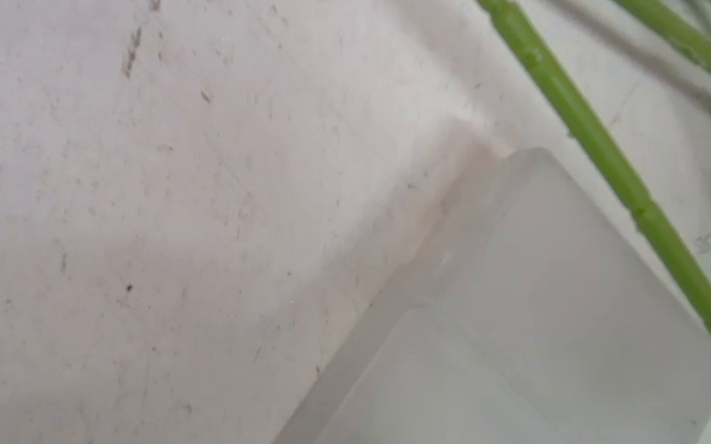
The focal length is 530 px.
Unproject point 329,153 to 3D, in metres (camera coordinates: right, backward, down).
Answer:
(-0.007, -0.119, -0.014)

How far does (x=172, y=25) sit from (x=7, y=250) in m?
0.053

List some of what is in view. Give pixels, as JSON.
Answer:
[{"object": "translucent flat box", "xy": [495, 390]}]

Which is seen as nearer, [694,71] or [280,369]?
[280,369]

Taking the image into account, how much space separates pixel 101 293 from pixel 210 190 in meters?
0.029

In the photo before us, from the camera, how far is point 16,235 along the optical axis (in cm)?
9.1

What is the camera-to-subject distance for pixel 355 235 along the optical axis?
0.120 metres

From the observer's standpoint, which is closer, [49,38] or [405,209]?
[49,38]

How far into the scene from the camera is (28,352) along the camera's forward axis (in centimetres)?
9.0

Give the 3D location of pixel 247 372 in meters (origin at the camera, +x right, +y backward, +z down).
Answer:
(-0.023, -0.107, 0.030)

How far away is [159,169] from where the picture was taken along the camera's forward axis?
10.4cm

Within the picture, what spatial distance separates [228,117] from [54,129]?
0.034 m

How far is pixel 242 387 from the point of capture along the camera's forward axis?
0.349 ft

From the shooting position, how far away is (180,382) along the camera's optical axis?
0.332ft

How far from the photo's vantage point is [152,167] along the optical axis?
4.06 inches

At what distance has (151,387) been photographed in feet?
0.324

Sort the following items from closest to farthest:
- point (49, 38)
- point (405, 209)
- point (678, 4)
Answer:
point (49, 38)
point (405, 209)
point (678, 4)

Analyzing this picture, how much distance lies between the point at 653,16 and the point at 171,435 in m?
0.152
